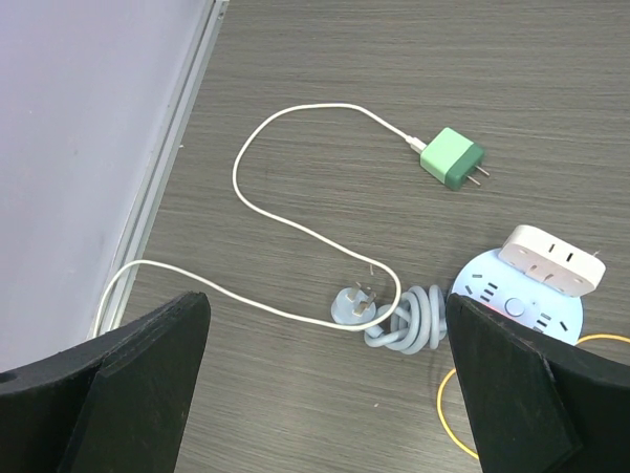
For someone facing the lens head-on, which arm, left or right, would have to reach across their body to touch the green charger?
Answer:
right
Is nudging the round blue socket to the left in the camera frame the way to close the gap between it and the gripper?
Answer:
yes
From the camera's view, to which side is the gripper displaced from the round blue socket, right or left?
Answer:
left
In standard image coordinates, where y grows downward, which of the green charger or the round blue socket has the larger y value?
Answer:
the round blue socket
